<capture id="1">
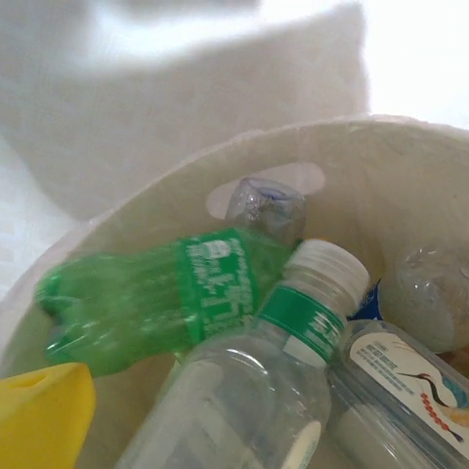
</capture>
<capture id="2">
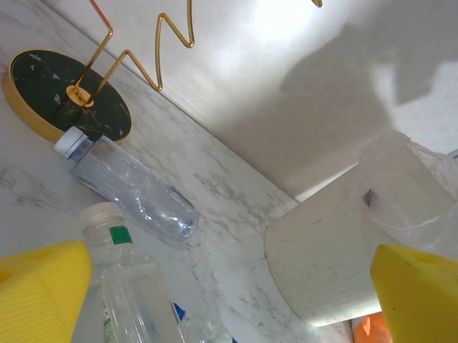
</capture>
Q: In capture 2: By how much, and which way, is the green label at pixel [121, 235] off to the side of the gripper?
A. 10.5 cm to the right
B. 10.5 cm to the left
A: B
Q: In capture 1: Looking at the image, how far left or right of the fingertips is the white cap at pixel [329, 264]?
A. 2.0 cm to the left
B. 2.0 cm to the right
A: B
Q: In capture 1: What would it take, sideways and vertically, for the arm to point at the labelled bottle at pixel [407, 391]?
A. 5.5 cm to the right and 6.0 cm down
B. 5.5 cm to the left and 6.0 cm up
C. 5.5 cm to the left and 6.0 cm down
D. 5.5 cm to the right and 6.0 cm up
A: A
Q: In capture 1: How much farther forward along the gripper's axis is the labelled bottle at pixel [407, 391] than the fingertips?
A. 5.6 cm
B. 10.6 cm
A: A
